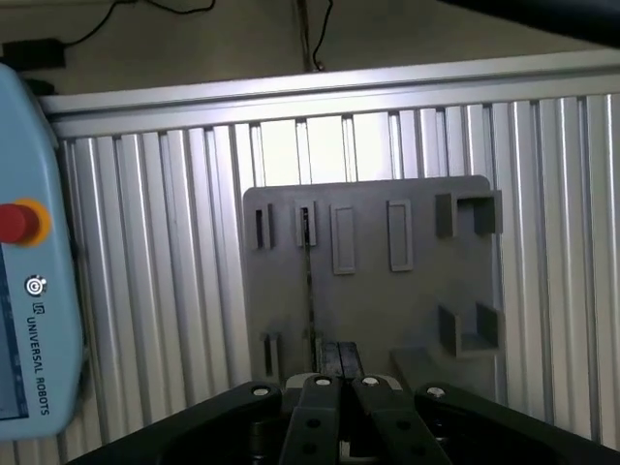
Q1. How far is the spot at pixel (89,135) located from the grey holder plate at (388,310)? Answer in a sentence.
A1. The spot at pixel (89,135) and the grey holder plate at (388,310) are 298 mm apart.

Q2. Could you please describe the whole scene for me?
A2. A black gripper reaches in from the bottom of the view, over a grey plate with raised slots and holders. The plate rests on a ribbed metal surface, and a light blue Universal Robots pendant is partly visible on the left. Dark cables lie on the floor beyond the metal edge.

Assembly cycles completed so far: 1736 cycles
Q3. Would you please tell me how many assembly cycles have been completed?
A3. So far, 1736 assembly cycles have been completed.

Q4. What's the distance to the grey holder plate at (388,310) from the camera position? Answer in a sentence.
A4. In this image, the depth of the grey holder plate at (388,310) is roughly 322 mm.

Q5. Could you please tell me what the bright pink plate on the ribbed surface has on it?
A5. The plate is grey, not pink; it has raised slots and holders.

